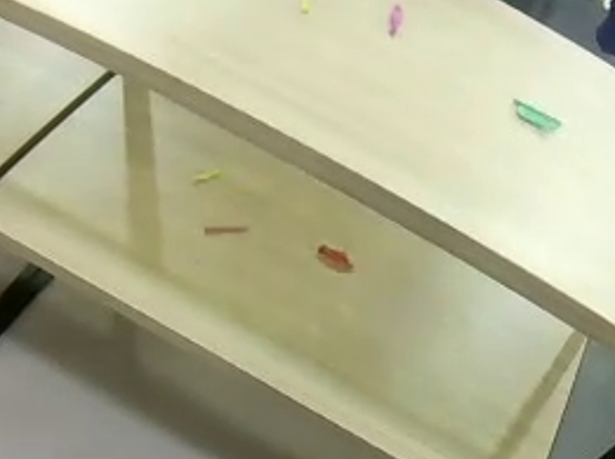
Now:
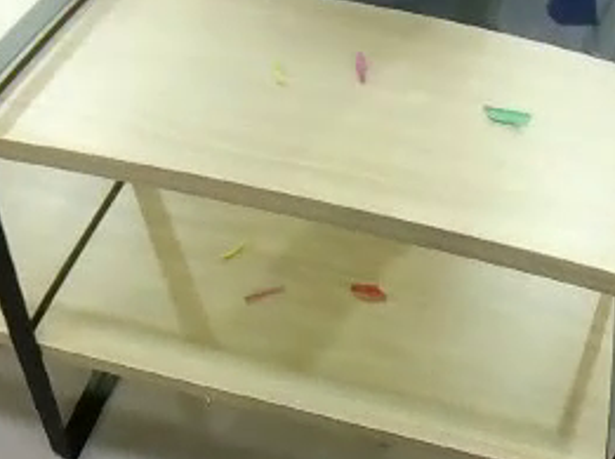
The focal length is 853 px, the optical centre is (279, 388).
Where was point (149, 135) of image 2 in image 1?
[147, 27]
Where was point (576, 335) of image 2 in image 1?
[537, 365]
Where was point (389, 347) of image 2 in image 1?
[340, 322]
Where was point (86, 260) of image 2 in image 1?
[52, 144]
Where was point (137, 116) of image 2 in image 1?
[141, 4]
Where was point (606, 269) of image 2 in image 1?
[596, 309]
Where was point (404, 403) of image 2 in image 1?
[338, 385]
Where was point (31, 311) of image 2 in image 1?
out of view
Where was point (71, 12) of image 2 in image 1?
out of view
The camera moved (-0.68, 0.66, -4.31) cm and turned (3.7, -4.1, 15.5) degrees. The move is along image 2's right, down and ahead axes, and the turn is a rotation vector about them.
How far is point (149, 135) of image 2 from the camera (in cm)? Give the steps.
Match in image 1: (147, 27)
Lens distortion: too large to triangulate
Estimated depth ≈ 42.6 cm
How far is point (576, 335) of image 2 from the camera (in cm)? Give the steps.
Match in image 1: (537, 365)
Lens distortion: too large to triangulate
Estimated depth ≈ 58.4 cm
